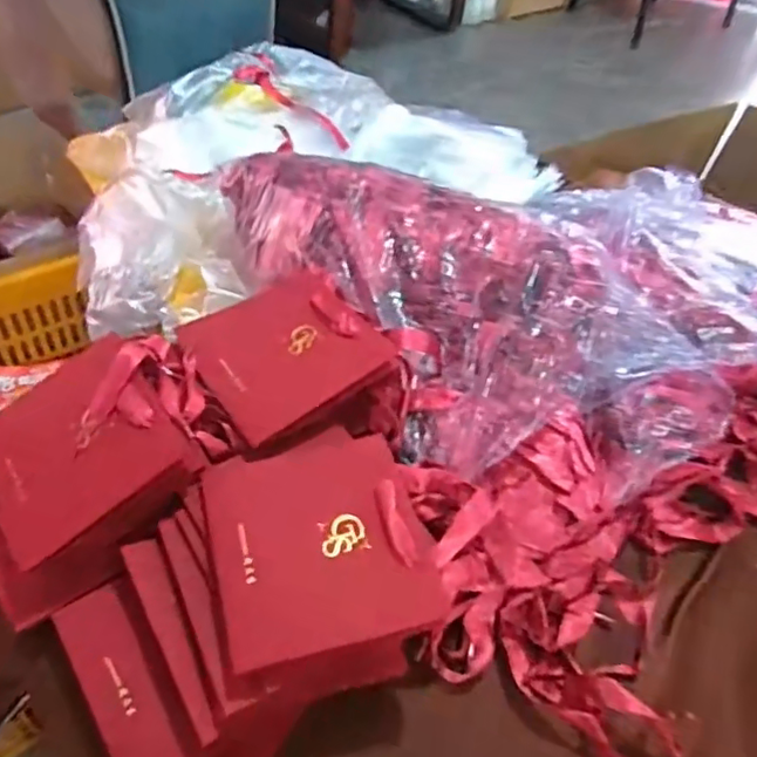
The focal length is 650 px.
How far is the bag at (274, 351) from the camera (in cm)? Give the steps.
Edge pixels: (238, 436), (388, 338)
Real span ~ 14.8 cm
Apparent span = sqrt((388 - 238)**2 + (436 - 338)**2) = 179 px
Distance from the camera = focal length * real span / apparent span = 650 * 14.8 / 179 = 53.7 cm
